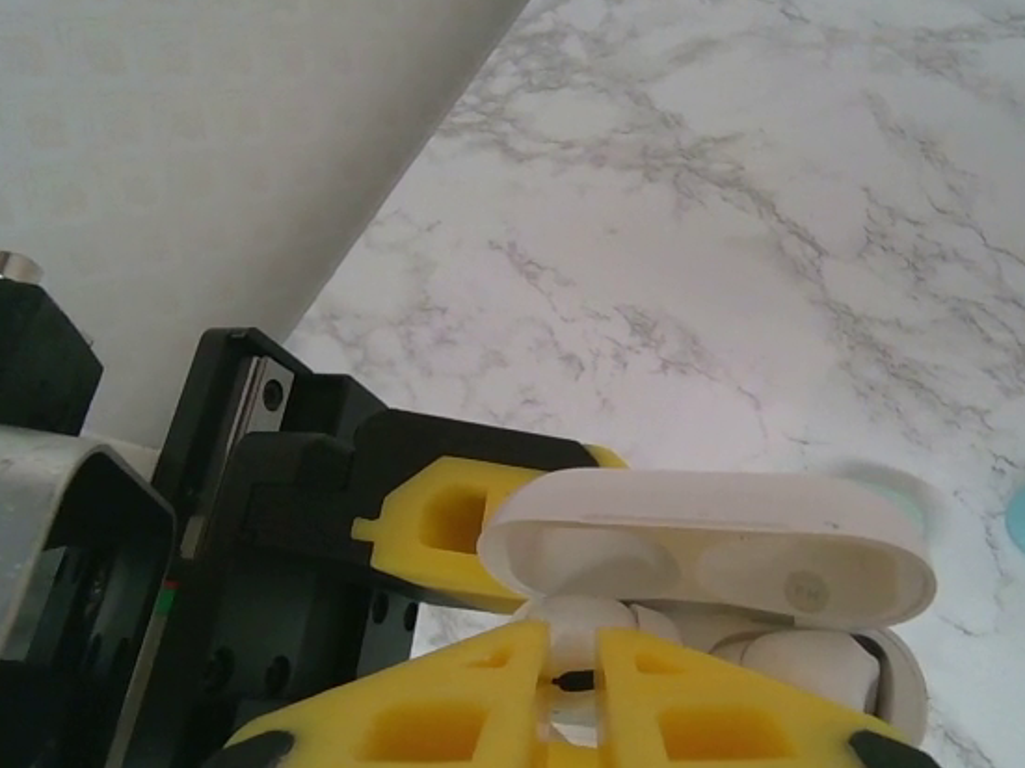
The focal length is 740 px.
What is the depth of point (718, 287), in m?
0.507
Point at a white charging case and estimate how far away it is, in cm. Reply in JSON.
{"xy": [718, 530], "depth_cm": 9.4}
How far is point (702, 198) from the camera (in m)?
0.542
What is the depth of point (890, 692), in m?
0.096
